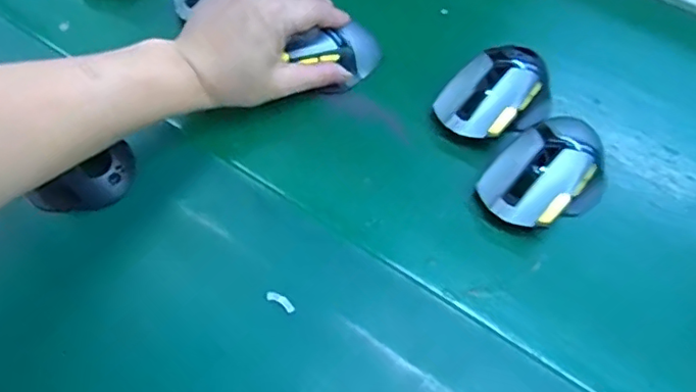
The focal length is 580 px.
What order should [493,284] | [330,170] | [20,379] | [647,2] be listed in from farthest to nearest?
[647,2] > [330,170] > [493,284] > [20,379]

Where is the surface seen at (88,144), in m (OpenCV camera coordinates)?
(-0.171, -0.034, 0.378)

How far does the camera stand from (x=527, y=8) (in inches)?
25.15

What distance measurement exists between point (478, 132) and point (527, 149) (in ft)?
0.139

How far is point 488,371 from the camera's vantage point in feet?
1.194

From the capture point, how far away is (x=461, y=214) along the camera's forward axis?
43.1 cm

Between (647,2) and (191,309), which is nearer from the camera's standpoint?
(191,309)

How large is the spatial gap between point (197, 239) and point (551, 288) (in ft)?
0.838

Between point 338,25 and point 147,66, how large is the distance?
6.44 inches

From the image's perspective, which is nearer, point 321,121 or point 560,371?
point 560,371

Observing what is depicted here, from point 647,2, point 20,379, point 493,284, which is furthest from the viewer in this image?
point 647,2

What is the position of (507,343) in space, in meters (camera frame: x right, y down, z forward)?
(0.105, 0.097, 0.377)

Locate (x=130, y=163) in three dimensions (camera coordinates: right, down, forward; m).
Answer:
(-0.163, -0.024, 0.431)

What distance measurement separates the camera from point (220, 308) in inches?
15.22

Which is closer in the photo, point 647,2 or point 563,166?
point 563,166

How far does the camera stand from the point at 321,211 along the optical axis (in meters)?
0.429

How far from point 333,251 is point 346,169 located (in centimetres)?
7.2

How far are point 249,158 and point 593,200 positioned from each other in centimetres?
26.9

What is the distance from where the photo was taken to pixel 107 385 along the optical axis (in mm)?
362

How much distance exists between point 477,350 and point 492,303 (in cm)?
3.8

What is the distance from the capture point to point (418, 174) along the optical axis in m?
0.450

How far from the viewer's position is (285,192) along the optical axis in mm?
437

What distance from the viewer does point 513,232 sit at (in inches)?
16.86
